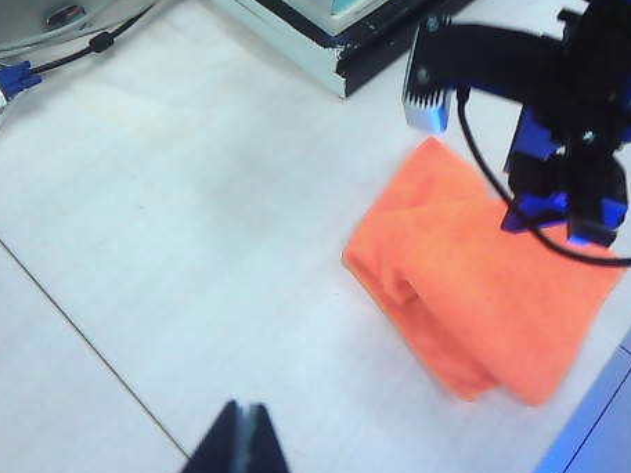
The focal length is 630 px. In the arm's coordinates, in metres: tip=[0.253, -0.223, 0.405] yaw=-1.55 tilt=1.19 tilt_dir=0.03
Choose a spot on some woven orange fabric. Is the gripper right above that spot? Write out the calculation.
Woven orange fabric: at (496, 311)
Going straight down, the gripper lands: below the picture
Offset right in the picture ≈ 0.148 m
Offset up in the picture ≈ 0.196 m
Picture right, in the arm's axes = (cos(yaw), sin(yaw)) = (cos(-1.55), sin(-1.55)) = (0.021, -1.000)
Picture up, in the arm's axes = (-sin(yaw), cos(yaw)) = (1.000, 0.021)
Move = offset right × picture right + offset up × picture up = 0.148 × (0.021, -1.000) + 0.196 × (1.000, 0.021) = (0.199, -0.144) m
New position = tip + move = (0.253, -0.223) + (0.199, -0.144) = (0.452, -0.367) m
Length of the move = √(0.199² + (-0.144)²) = 0.246 m
Lined up (within 0.02 m)? 0.246 ≥ 0.02, so no
